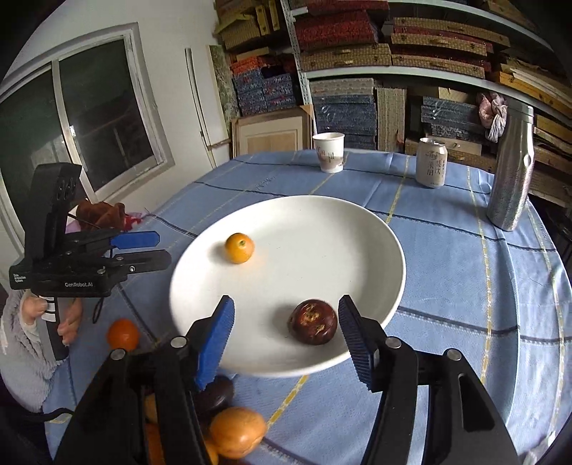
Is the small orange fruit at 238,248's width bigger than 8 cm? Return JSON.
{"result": false}

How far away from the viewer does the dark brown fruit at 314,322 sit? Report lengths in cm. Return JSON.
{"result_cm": 16.9}

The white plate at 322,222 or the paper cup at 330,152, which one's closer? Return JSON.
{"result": "white plate"}

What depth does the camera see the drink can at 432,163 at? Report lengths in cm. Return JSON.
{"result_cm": 32.7}

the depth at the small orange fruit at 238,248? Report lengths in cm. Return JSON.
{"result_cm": 26.3}

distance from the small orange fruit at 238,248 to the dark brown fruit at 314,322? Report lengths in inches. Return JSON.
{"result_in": 5.4}

